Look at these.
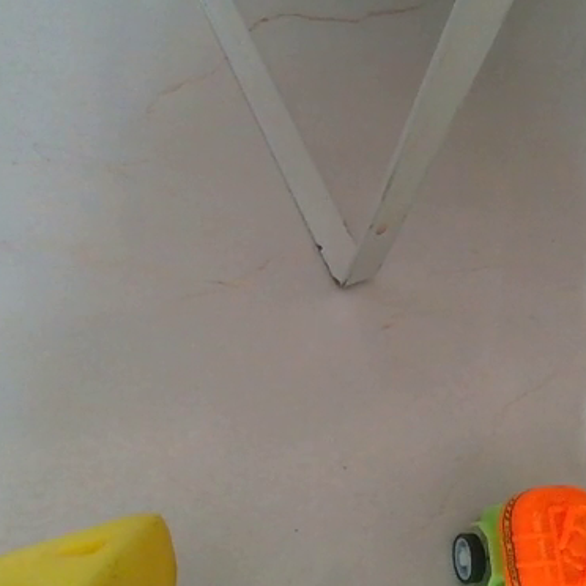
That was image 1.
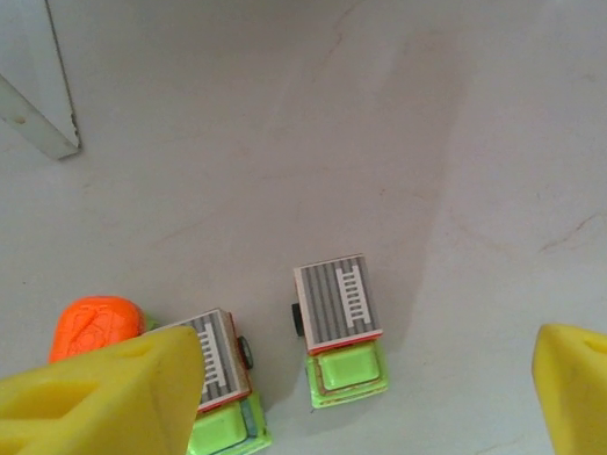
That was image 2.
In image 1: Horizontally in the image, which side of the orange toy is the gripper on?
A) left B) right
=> A
